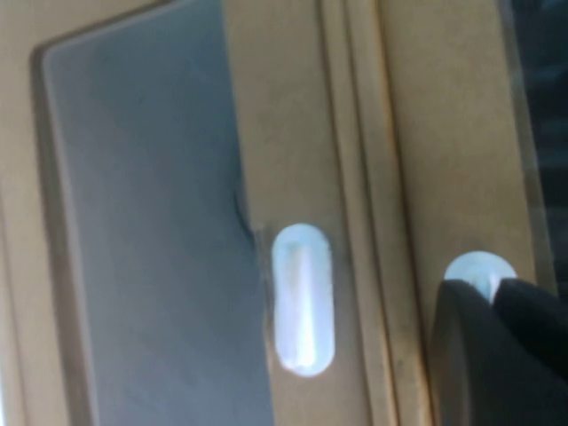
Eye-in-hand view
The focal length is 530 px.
What is the true 3D distance from the spot at 391,238 to the spot at 264,227?
Options: 15.5 centimeters | 3.2 centimeters | 5.4 centimeters | 9.1 centimeters
Answer: 3.2 centimeters
What distance separates the spot at 330,302 from the camera?
Options: 4.3 centimeters | 13.2 centimeters | 7.5 centimeters | 23.2 centimeters
Answer: 13.2 centimeters
Where along the depth axis is the spot at 477,80, counting from the camera?
Options: 11.9 centimeters | 6.3 centimeters | 3.3 centimeters
Answer: 11.9 centimeters
Estimate depth: the spot at 391,238.
Options: 12.6 centimeters | 8.1 centimeters
Answer: 12.6 centimeters
Kindly provide the distance between the spot at 328,182 and the spot at 482,257.
Options: 2.3 centimeters | 3.9 centimeters
Answer: 3.9 centimeters
At what distance from the camera does the spot at 328,182 appear?
Options: 8.5 centimeters | 13.0 centimeters
Answer: 13.0 centimeters
Please determine how far apart the spot at 330,302 and the spot at 477,80 are.
Options: 6.1 centimeters | 1.4 centimeters | 2.9 centimeters
Answer: 6.1 centimeters
